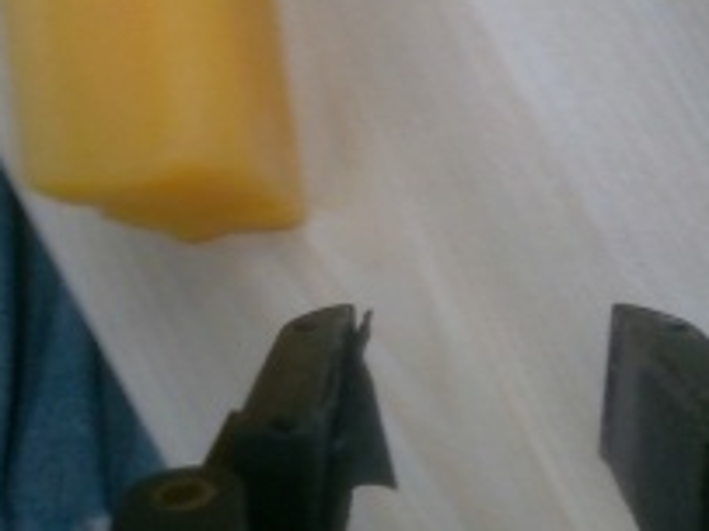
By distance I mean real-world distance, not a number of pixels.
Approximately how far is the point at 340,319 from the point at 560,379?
77mm

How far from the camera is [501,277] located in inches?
6.49

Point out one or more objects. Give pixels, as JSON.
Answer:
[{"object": "bar", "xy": [144, 54]}]

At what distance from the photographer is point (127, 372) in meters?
0.174

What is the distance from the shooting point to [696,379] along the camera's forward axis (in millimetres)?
78

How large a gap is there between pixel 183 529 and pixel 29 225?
203mm

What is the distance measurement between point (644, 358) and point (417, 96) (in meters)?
0.097

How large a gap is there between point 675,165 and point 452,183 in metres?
0.049

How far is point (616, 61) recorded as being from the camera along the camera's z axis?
0.164 m

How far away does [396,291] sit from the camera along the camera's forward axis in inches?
6.60

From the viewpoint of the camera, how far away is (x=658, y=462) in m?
0.082

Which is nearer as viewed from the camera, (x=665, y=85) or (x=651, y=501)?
(x=651, y=501)

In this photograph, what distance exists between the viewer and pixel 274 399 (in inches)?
3.12

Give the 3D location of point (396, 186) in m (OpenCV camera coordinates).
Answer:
(0.010, -0.017, 0.168)

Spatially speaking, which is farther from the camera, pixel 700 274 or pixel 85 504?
pixel 85 504

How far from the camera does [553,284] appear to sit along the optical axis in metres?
0.164

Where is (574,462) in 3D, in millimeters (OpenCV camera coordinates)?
(49, 44, 162)
